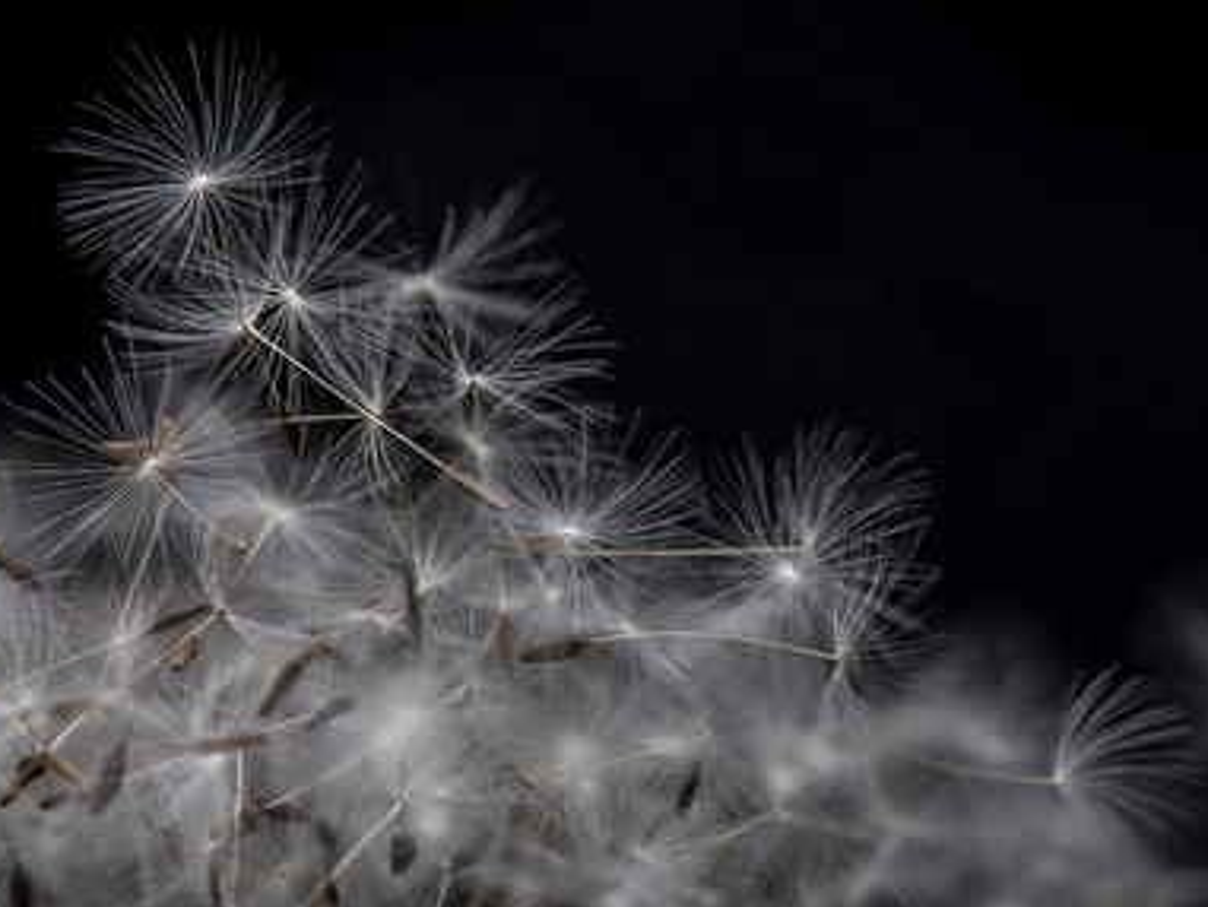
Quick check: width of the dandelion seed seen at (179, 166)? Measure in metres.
Approx. 0.012 m.
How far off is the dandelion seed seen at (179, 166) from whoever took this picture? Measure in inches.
Approx. 4.1 in.
